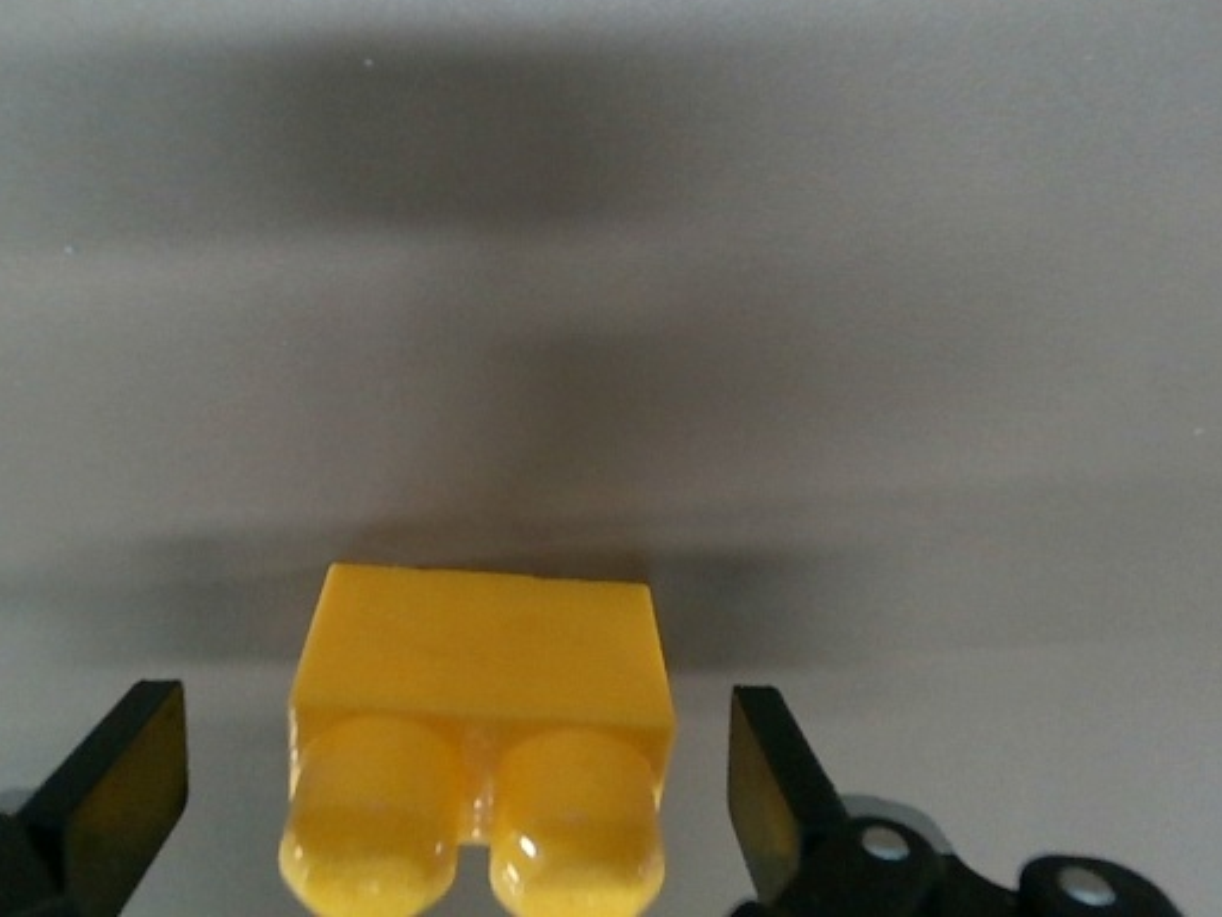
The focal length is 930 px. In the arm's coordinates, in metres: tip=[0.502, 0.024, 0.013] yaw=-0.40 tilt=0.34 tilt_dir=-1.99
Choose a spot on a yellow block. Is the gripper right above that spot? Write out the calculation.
Yellow block: at (477, 739)
Going straight down, the gripper lands at: (461, 704)
Error right in the image ≈ 0.004 m
Error up in the image ≈ 0.009 m (measured in the arm's xy plane; from this camera angle, the point appears below the landing spot)
Image right, in the arm's axes = (cos(yaw), sin(yaw)) = (cos(-0.40), sin(-0.40)) = (0.921, -0.389)
Image up, in the arm's axes = (-sin(yaw), cos(yaw)) = (0.389, 0.921)
Move = error right × image right + error up × image up = 0.004 × (0.921, -0.389) + 0.009 × (0.389, 0.921) = (0.007, 0.007) m
Goal = tip + move = (0.502, 0.024) + (0.007, 0.007) = (0.509, 0.031) m
Length of the move = √(0.007² + 0.007²) = 0.010 m
Lined up (within 0.02 m)? 0.010 < 0.02, so yes
